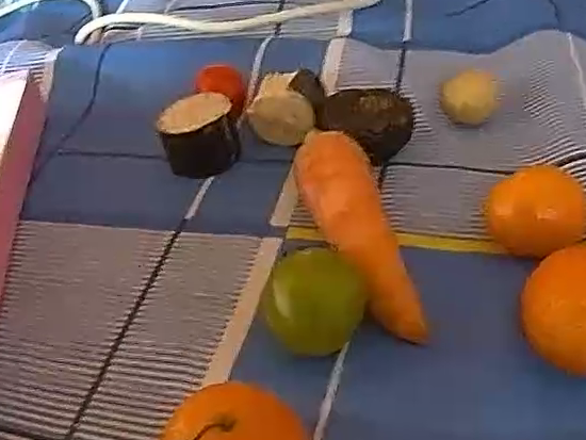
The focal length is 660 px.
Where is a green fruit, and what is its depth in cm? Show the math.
Pixel: (315, 299)
Edge pixels: (282, 345), (343, 258)
Size in the image = √((343 - 282)² + (345 - 258)²) = 106 px
Real size ≈ 3.3 cm
Distance from the camera = focal length · real size / size in the image = 660 · 3.3 / 106 = 20.5 cm
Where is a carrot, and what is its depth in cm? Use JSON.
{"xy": [358, 227], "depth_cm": 21.9}
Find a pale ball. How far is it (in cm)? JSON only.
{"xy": [470, 94], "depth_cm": 27.7}
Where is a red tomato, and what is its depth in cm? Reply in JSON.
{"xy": [222, 81], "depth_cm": 30.8}
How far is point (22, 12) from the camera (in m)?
0.464
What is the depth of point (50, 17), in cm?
44.6
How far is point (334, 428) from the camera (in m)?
0.191
